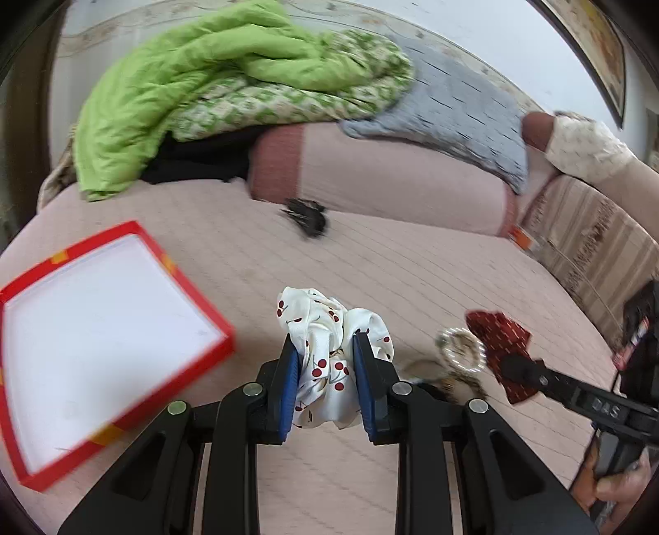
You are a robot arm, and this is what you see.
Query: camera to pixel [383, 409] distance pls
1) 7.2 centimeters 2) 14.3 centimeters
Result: 1
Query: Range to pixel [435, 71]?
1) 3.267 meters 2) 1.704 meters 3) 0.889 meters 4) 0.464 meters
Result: 4
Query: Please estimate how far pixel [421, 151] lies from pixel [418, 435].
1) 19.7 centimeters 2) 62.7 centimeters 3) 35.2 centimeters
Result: 2
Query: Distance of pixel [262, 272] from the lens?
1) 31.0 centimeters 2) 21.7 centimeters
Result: 1
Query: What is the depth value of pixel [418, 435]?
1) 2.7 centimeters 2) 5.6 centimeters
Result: 2
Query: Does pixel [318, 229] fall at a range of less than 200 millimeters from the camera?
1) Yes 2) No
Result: 2
